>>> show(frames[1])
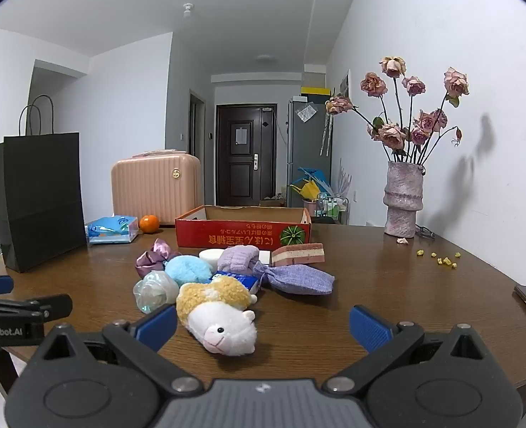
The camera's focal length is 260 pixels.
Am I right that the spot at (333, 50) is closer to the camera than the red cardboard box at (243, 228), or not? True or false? false
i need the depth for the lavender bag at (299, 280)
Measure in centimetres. 38 cm
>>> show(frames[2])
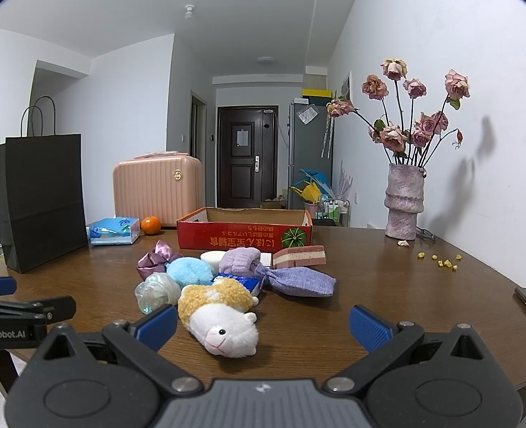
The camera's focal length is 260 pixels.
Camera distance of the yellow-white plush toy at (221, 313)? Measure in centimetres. 27 cm
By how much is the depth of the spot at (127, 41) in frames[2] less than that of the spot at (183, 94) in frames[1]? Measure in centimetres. 75 cm
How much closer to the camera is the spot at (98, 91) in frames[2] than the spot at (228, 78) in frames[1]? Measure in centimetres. 171 cm
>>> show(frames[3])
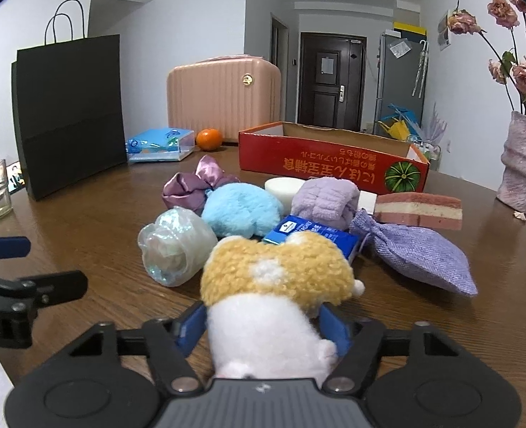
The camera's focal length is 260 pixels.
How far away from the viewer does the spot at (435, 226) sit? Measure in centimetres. 22 cm
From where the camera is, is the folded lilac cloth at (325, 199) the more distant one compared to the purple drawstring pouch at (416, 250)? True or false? true
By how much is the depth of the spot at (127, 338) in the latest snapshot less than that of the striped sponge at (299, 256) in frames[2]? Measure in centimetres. 35 cm
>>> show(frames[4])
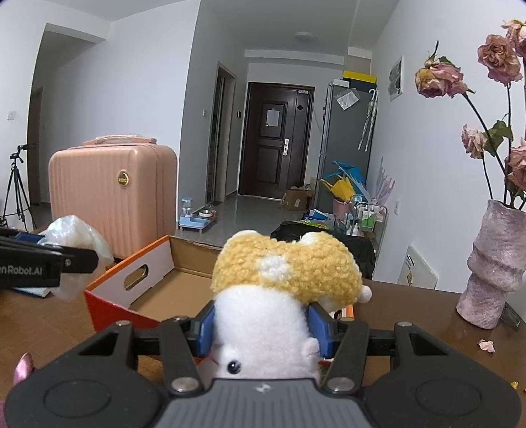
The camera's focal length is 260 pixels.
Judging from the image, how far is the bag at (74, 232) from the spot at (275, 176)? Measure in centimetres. 466 cm
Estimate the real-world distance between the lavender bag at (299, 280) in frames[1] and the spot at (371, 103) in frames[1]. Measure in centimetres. 169 cm
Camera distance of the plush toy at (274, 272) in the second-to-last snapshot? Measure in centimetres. 13 cm
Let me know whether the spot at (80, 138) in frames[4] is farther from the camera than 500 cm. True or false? false
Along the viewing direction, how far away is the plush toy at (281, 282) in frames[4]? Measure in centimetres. 13 cm
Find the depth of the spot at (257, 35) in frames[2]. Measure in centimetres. 287 cm
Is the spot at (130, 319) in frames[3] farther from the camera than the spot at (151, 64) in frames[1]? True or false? false
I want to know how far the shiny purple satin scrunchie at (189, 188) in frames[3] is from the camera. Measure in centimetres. 28 cm
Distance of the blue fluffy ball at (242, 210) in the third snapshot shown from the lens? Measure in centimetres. 27 cm
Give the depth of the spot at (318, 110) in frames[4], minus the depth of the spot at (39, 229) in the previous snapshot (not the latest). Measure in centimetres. 400 cm
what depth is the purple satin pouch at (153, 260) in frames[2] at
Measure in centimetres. 43 cm
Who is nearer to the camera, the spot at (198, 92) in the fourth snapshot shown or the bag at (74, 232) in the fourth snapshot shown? the bag at (74, 232) in the fourth snapshot shown
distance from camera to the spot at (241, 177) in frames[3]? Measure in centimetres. 45 cm
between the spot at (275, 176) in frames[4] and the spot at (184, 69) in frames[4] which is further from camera the spot at (275, 176) in frames[4]
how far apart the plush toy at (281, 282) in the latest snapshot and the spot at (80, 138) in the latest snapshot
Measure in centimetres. 380 cm
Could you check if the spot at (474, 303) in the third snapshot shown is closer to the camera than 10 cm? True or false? false
